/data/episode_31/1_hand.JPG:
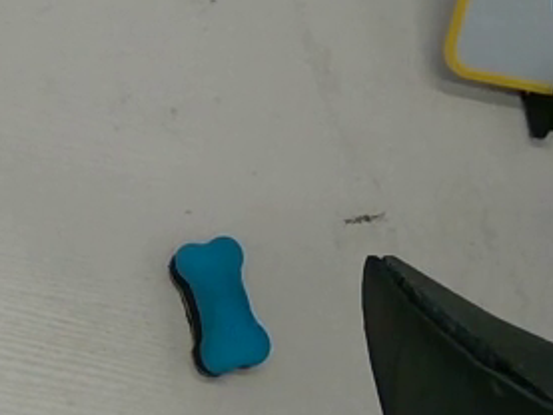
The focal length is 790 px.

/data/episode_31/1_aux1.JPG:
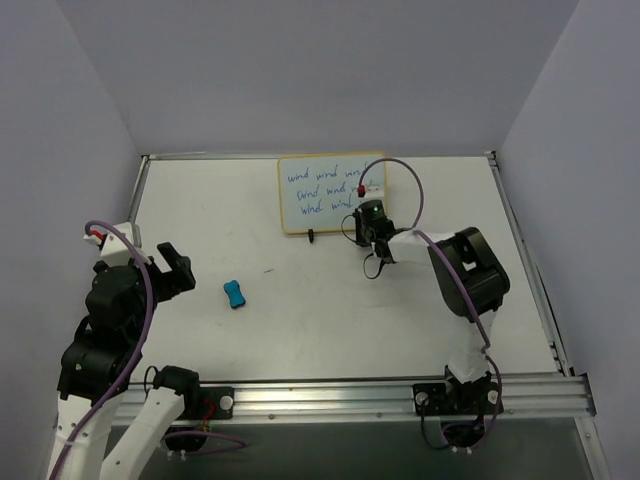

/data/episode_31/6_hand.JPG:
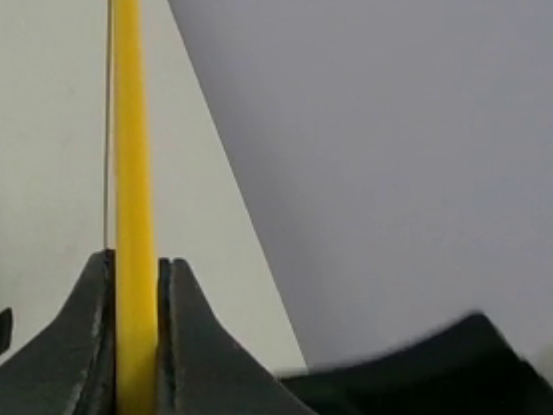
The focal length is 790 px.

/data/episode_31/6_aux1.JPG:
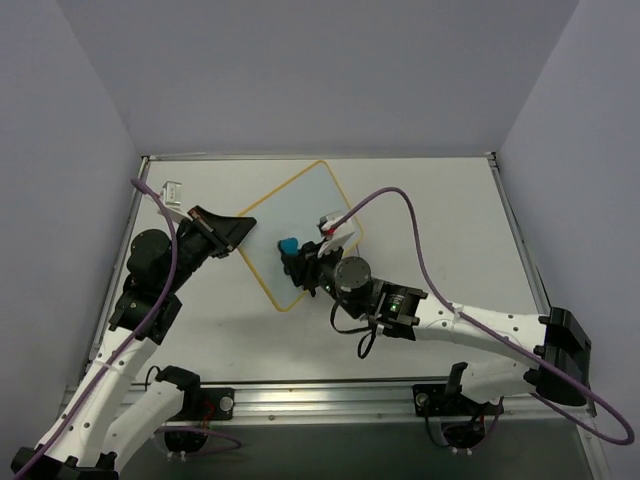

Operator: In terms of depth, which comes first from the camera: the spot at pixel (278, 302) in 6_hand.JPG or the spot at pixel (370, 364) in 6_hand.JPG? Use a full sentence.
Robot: Of the spot at pixel (278, 302) in 6_hand.JPG and the spot at pixel (370, 364) in 6_hand.JPG, the lower depth value goes to the spot at pixel (370, 364) in 6_hand.JPG.
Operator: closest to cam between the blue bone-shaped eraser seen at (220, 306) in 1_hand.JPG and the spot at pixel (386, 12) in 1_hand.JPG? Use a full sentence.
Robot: Depth-wise, of the blue bone-shaped eraser seen at (220, 306) in 1_hand.JPG and the spot at pixel (386, 12) in 1_hand.JPG, the nearer is the blue bone-shaped eraser seen at (220, 306) in 1_hand.JPG.
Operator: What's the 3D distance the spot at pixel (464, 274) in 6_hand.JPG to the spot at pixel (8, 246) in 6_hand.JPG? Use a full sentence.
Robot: Measured point to point, the spot at pixel (464, 274) in 6_hand.JPG and the spot at pixel (8, 246) in 6_hand.JPG are 498 mm apart.
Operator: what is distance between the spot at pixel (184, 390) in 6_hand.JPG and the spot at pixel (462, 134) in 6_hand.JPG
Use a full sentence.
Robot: Taking depth into account, the spot at pixel (184, 390) in 6_hand.JPG and the spot at pixel (462, 134) in 6_hand.JPG are 809 mm apart.
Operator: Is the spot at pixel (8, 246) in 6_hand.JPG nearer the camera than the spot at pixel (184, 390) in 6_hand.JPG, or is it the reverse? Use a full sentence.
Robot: Between the spot at pixel (8, 246) in 6_hand.JPG and the spot at pixel (184, 390) in 6_hand.JPG, the one more in the foreground is the spot at pixel (184, 390) in 6_hand.JPG.
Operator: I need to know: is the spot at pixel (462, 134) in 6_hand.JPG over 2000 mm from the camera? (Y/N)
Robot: N
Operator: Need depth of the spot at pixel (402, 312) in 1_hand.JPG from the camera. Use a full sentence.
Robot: The spot at pixel (402, 312) in 1_hand.JPG is at a depth of 127 mm.
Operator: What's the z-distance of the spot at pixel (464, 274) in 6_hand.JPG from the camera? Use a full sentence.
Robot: The range from the camera to the spot at pixel (464, 274) in 6_hand.JPG is 867 mm.
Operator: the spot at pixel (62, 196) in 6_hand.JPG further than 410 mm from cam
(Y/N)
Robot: Y
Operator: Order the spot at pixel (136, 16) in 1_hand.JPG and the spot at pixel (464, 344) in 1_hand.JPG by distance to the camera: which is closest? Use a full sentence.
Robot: Of the spot at pixel (136, 16) in 1_hand.JPG and the spot at pixel (464, 344) in 1_hand.JPG, the one in front from the camera's view is the spot at pixel (464, 344) in 1_hand.JPG.
